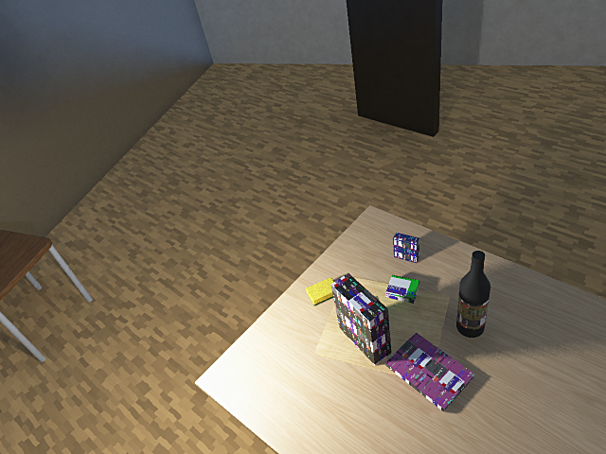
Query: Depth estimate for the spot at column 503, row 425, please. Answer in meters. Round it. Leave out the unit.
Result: 1.2
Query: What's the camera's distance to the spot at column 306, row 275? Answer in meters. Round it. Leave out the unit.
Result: 1.6
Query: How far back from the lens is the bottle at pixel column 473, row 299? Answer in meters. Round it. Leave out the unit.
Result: 1.2
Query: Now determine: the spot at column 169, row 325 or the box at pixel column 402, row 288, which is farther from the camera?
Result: spot at column 169, row 325
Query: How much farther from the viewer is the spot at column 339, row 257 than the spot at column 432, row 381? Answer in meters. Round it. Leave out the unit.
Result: 0.4
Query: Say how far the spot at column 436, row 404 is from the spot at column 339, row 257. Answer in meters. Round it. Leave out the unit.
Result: 0.6
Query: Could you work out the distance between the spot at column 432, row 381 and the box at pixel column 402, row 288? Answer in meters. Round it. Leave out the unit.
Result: 0.3
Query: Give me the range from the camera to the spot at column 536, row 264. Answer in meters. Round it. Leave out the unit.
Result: 2.4
